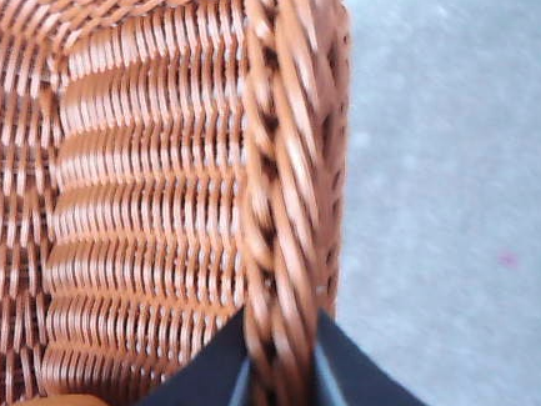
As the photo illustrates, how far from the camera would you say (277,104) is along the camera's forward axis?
0.316 ft

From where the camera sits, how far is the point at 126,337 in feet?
0.610

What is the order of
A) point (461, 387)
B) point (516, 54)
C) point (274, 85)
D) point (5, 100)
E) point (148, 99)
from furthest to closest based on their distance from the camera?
point (516, 54), point (461, 387), point (5, 100), point (148, 99), point (274, 85)

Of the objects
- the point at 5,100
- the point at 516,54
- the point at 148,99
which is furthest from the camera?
the point at 516,54

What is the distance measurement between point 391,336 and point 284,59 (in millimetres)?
276

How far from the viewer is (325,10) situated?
0.326ft

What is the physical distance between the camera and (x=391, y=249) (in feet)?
1.163

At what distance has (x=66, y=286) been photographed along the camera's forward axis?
21.1 centimetres

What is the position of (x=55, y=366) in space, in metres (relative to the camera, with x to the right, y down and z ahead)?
(-0.078, 0.059, 0.207)

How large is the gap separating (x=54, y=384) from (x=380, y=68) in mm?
289

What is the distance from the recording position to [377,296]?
0.350m

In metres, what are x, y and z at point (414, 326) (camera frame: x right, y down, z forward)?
(0.086, 0.074, 0.336)

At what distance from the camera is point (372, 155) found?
1.237ft

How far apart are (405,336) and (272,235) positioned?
26.4 centimetres

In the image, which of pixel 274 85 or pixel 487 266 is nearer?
pixel 274 85

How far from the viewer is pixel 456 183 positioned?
0.346 meters

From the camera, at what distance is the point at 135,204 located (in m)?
0.190

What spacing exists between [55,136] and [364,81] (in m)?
0.233

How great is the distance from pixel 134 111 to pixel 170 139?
0.90 inches

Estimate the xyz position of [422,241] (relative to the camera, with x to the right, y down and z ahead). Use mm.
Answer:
(95, 24, 347)

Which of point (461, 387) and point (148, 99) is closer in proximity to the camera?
point (148, 99)

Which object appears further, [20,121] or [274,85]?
[20,121]

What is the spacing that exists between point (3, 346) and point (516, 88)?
12.13 inches
